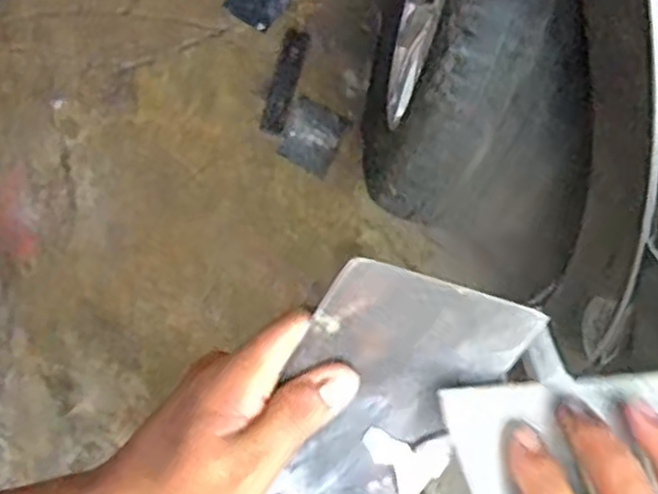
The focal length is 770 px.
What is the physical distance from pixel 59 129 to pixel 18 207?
0.577ft

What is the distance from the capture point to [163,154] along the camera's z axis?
62.00 inches

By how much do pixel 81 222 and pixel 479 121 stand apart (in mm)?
876

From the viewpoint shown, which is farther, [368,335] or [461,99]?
[461,99]

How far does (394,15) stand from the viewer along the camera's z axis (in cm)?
157.8

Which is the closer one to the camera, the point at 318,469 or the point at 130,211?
the point at 318,469

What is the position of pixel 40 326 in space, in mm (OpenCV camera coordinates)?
(-566, 155, 1487)

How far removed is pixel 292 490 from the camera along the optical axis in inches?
13.90

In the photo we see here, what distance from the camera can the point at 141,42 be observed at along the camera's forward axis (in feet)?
5.26

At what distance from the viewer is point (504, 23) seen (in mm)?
905

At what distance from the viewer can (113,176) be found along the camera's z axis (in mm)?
1543

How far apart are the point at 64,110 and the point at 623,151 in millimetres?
1119

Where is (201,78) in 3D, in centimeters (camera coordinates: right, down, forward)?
(-26.8, -35.2, 161.0)

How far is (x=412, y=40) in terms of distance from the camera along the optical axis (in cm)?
142.2

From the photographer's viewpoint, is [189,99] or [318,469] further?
[189,99]

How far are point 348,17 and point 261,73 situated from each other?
8.64 inches

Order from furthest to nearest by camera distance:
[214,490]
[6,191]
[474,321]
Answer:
[6,191]
[474,321]
[214,490]

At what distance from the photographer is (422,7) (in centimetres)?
141.1

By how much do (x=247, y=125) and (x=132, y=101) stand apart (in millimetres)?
241

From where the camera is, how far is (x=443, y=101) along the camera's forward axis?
3.287ft

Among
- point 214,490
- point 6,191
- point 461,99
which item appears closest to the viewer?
point 214,490

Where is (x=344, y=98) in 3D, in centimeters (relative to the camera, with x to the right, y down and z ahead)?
(3.2, -30.7, 159.4)

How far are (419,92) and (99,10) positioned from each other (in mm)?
878
